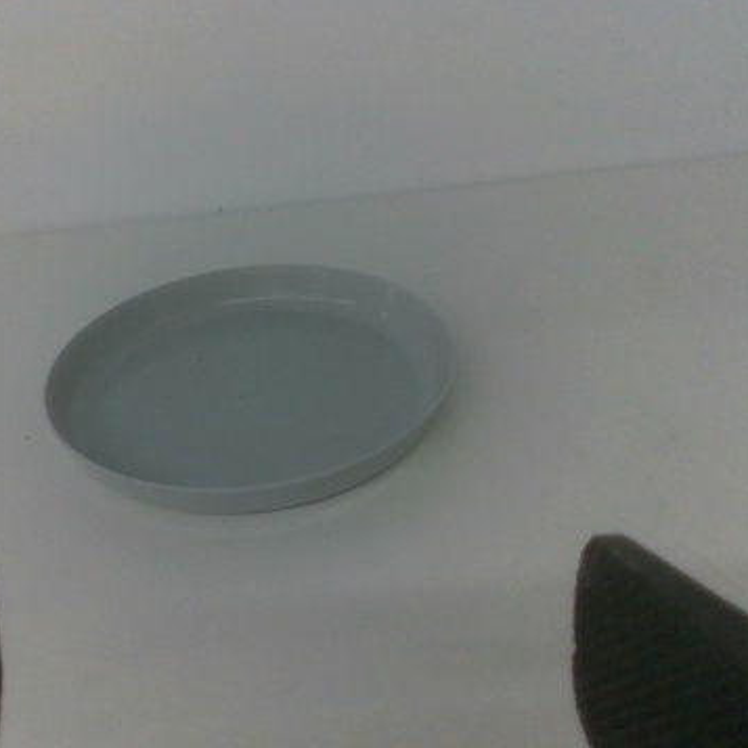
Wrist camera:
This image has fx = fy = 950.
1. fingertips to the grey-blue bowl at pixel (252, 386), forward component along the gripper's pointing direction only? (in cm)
about 30.5 cm
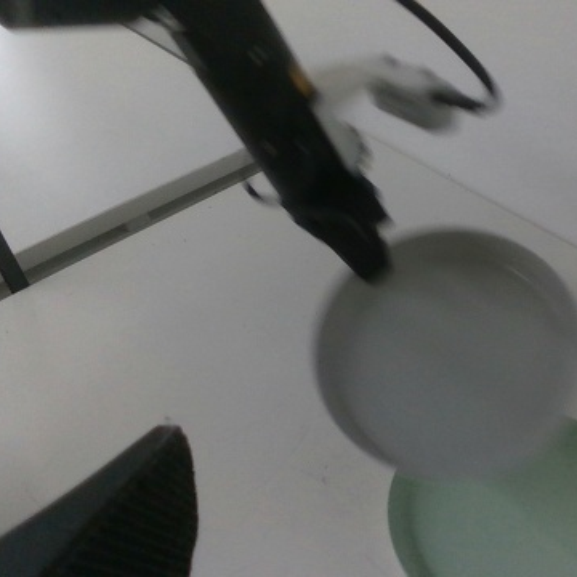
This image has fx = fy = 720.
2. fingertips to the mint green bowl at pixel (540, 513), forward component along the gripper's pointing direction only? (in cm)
about 32.7 cm
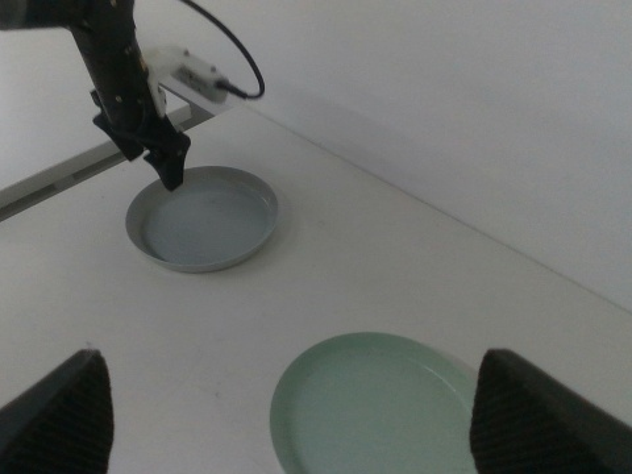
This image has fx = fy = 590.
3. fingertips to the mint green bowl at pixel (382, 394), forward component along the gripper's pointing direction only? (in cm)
about 35.4 cm
